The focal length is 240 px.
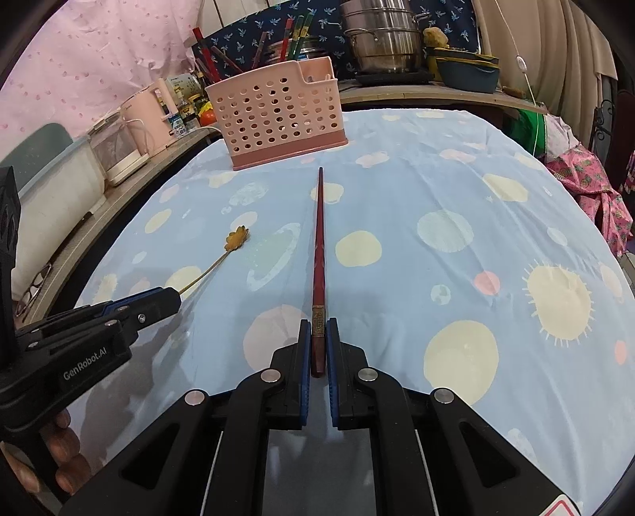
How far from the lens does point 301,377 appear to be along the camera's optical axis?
0.079 metres

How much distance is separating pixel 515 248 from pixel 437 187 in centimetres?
9.8

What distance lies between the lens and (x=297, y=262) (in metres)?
0.182

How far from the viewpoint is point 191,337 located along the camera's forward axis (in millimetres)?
155

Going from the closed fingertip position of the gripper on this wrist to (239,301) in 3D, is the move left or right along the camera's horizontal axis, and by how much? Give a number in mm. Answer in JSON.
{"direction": "left", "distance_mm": 58}

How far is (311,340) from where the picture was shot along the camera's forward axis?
0.115 meters

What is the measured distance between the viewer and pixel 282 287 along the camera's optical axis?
0.555 feet

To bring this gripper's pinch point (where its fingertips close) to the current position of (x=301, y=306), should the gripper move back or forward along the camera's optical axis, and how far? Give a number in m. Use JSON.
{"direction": "forward", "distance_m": 0.026}

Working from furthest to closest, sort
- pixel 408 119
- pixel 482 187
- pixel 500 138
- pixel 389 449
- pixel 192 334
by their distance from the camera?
pixel 408 119 > pixel 500 138 > pixel 482 187 > pixel 192 334 > pixel 389 449

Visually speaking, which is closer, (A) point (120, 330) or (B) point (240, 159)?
(A) point (120, 330)

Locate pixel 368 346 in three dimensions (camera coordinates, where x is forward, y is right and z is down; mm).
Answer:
(127, 27, 43)

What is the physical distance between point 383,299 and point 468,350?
0.060m

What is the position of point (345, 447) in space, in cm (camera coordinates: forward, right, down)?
(9.2, 1.2, 8.5)

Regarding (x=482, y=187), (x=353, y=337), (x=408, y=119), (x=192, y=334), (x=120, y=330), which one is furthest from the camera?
(x=408, y=119)

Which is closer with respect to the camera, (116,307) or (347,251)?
(116,307)

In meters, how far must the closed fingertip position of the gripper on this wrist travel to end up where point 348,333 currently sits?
0.017

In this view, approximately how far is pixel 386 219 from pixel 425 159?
0.416ft

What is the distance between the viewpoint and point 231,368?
0.439 ft

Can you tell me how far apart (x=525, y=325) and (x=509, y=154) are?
276mm

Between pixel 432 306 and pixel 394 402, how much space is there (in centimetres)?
8.6

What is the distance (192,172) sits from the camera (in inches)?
16.04

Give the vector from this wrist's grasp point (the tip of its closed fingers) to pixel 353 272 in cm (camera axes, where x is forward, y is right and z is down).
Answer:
(3.5, 2.2, -3.3)

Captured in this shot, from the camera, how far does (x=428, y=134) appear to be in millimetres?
317

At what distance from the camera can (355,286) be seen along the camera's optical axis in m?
0.157

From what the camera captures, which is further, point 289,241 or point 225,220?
point 225,220

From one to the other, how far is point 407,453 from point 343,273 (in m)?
0.129

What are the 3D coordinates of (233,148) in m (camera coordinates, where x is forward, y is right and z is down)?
(0.329, -0.130, -0.180)
